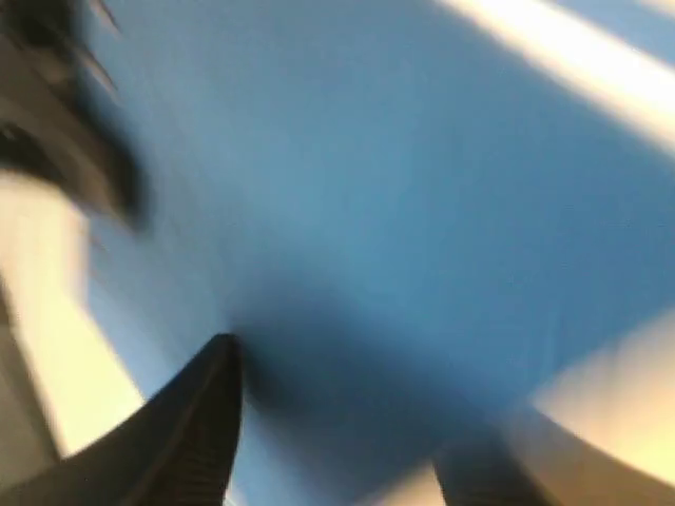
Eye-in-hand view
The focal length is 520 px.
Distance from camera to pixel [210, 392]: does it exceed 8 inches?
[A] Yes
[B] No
B
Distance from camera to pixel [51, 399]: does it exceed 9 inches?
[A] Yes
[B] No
A
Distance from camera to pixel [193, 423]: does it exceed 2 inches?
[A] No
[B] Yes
B
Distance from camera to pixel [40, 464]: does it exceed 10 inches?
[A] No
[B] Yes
B
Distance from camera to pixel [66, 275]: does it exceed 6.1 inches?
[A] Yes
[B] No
A
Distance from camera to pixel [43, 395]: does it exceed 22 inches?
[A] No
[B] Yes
A
